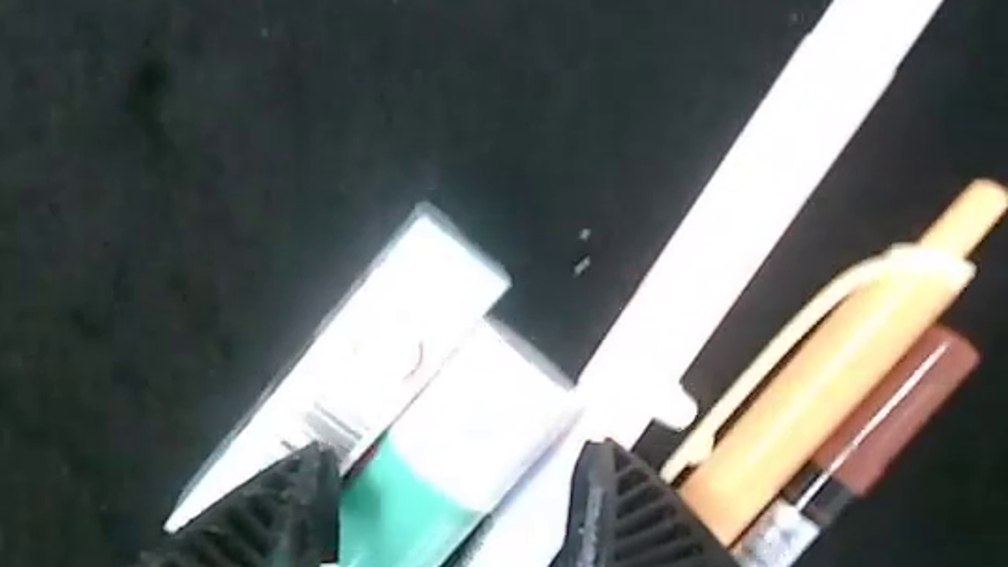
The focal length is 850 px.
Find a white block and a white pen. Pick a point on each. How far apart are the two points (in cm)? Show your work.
White block: at (365, 361), depth ≈ 12.4 cm
White pen: at (759, 201), depth ≈ 11.7 cm
Offset in the image plane ≈ 5.9 cm
Depth offset = 12.4 - 11.7 = 0.7 cm
Total distance = √(offset in the image plane² + depth offset²) = √(5.9² + 0.7²) = 5.9 cm
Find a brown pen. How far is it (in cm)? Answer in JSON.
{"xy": [885, 412], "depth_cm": 12.4}
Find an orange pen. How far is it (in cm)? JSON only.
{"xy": [824, 361], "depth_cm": 12.2}
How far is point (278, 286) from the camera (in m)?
0.131
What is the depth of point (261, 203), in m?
0.127
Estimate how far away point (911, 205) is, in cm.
12.2
